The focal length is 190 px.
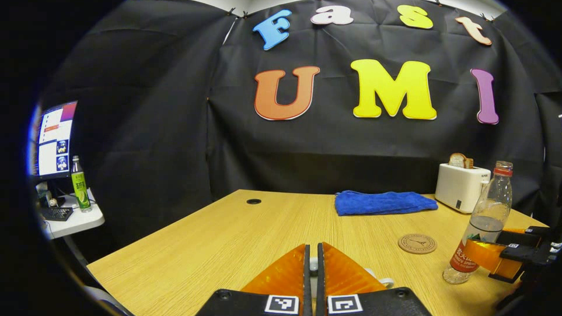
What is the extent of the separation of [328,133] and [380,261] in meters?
0.573

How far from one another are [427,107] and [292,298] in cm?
81.5

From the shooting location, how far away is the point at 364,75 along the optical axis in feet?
2.183

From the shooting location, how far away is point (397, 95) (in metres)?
0.608

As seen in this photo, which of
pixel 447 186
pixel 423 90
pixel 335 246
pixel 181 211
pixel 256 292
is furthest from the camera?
pixel 181 211

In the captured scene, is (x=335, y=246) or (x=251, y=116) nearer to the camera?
(x=335, y=246)

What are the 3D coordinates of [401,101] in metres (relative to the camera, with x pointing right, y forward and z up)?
(0.469, 0.604, 0.271)

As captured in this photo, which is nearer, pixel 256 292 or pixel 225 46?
pixel 256 292

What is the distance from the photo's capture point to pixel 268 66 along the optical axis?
87.3 cm

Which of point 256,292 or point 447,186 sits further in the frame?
point 447,186

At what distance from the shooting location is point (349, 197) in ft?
1.973

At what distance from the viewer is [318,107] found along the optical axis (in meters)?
0.749

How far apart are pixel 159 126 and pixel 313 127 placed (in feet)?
2.249

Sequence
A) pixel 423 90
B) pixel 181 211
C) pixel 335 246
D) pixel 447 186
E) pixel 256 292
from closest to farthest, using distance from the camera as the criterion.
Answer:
1. pixel 256 292
2. pixel 335 246
3. pixel 447 186
4. pixel 423 90
5. pixel 181 211

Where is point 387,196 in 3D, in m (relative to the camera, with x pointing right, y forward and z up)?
(0.377, 0.576, -0.154)

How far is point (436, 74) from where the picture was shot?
521mm

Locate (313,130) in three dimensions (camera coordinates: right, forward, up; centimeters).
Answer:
(13.1, 74.8, 13.0)

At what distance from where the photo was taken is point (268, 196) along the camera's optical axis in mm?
741

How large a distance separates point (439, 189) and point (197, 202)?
3.510 feet

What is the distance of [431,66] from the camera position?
52.8 cm

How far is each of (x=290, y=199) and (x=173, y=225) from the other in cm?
43.2

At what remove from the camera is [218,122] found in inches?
36.34

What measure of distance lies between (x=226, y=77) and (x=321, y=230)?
954 mm
